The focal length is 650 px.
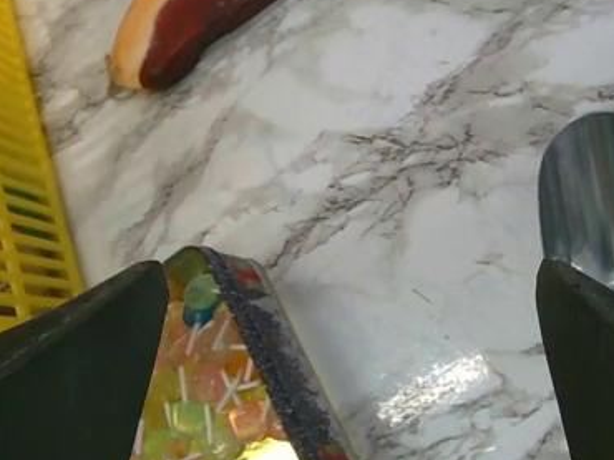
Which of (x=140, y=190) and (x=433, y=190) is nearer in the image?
(x=433, y=190)

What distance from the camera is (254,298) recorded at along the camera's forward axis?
0.352 m

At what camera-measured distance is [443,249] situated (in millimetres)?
343

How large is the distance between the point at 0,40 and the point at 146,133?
15.7 cm

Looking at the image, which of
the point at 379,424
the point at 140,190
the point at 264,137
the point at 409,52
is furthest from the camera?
the point at 140,190

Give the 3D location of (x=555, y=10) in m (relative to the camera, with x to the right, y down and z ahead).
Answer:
(0.135, -0.119, 0.337)

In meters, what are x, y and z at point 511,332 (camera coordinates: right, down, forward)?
(0.102, 0.051, 0.317)

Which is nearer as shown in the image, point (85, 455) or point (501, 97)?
point (85, 455)

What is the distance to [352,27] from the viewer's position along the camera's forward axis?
400 millimetres

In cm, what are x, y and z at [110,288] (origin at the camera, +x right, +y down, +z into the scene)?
(-3.6, 1.1, 12.7)

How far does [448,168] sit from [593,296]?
0.246m

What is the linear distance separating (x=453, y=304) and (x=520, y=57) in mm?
139

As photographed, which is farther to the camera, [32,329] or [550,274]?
[550,274]

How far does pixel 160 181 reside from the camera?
450mm

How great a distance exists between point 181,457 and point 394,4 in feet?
0.963

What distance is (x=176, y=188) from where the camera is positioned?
44.2 centimetres

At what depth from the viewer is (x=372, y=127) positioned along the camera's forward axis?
1.243 ft

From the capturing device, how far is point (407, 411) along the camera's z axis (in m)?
0.336

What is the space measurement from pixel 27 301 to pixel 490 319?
26.8 centimetres

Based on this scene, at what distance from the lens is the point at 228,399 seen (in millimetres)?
372

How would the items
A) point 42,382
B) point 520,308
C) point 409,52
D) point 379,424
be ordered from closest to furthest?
point 42,382 < point 520,308 < point 379,424 < point 409,52

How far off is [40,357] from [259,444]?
0.932 ft

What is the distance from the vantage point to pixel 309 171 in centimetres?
39.4
